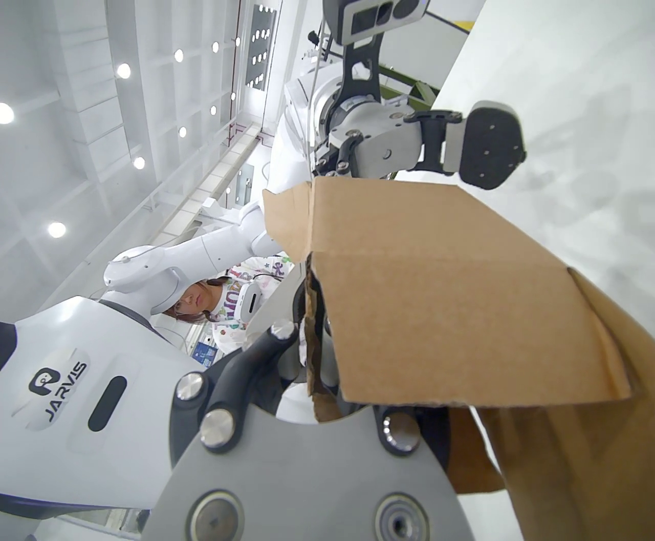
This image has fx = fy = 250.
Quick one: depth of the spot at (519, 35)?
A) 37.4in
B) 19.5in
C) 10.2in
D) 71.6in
C
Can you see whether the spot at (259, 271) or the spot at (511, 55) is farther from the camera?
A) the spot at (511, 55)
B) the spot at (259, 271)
B
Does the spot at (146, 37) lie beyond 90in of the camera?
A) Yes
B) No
A
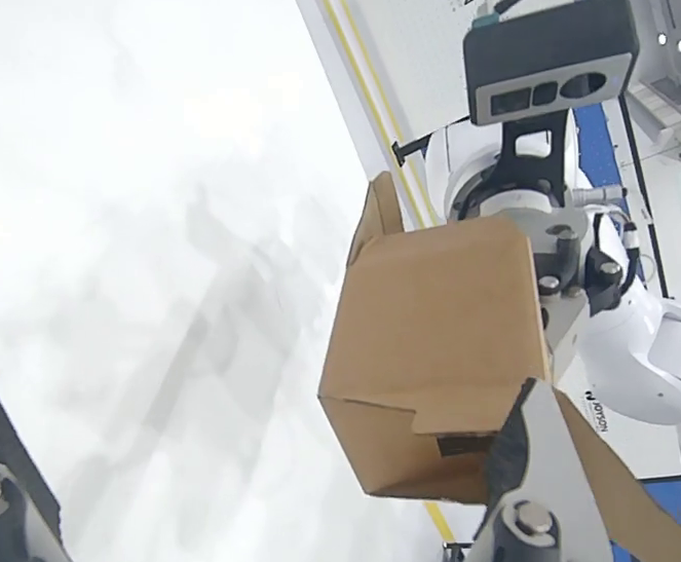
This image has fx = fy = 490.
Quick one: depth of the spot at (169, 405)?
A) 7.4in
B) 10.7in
B
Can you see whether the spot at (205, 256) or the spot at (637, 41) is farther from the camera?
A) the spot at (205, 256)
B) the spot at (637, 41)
A
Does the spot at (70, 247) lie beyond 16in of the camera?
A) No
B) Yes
A
